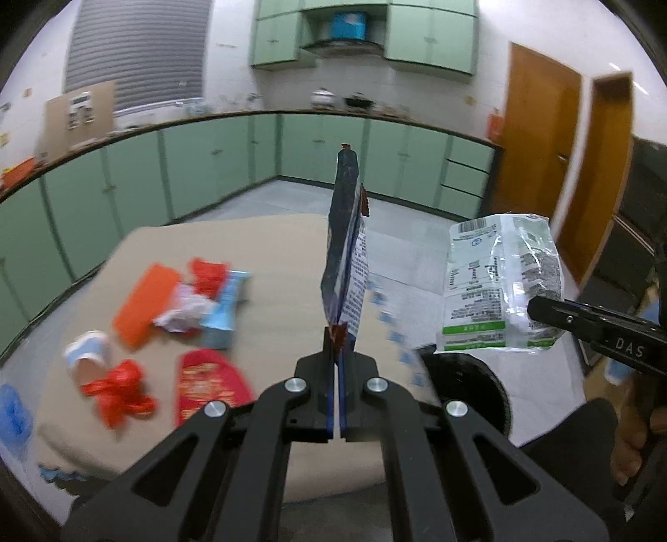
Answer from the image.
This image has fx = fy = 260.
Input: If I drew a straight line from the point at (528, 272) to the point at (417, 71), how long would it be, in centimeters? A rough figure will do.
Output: 270
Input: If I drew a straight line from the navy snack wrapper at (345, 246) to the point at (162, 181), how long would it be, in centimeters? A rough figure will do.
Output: 187
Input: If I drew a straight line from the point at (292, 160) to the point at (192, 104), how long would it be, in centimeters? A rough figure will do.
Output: 123
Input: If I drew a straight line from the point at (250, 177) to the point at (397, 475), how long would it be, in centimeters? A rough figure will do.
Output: 254
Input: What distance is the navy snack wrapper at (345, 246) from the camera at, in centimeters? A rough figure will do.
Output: 9
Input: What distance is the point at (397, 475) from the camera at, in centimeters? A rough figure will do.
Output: 5
